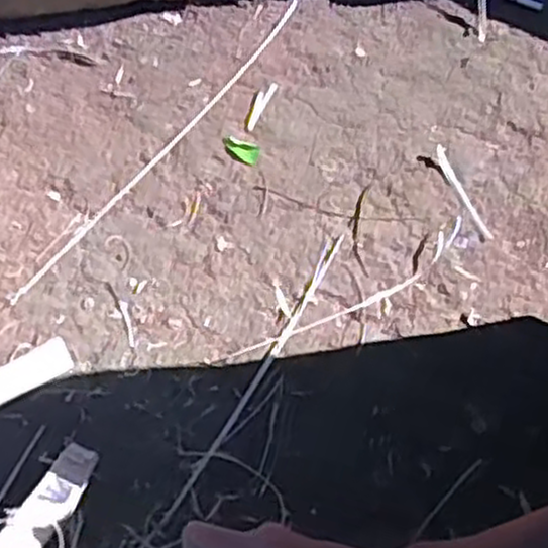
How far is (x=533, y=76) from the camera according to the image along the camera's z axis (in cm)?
73.1

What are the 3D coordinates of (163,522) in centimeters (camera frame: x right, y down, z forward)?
(-8.3, 19.0, 64.2)

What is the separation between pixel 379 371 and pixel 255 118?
0.258m

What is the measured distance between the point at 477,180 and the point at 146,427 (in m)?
0.359

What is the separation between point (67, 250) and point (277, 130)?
0.216 m

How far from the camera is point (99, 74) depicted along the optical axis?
756 millimetres

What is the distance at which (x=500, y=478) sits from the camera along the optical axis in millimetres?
638

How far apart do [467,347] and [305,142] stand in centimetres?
23.5

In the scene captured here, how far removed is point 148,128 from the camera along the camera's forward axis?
73.9cm

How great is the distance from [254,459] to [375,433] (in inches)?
3.94

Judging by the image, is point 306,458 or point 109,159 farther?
point 109,159

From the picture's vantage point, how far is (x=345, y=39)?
0.754 metres

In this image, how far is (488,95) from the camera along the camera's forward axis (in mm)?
730

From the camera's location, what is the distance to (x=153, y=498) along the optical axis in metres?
0.649

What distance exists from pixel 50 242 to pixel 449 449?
38.7 cm

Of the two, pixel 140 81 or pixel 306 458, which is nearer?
pixel 306 458

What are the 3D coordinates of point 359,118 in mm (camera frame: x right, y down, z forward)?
(81, -147, 732)

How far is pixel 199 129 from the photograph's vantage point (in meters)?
0.734

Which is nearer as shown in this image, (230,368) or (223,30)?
(230,368)

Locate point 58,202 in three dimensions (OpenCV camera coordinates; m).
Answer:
(-0.193, -0.066, 0.729)

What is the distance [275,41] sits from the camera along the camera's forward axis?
0.760m
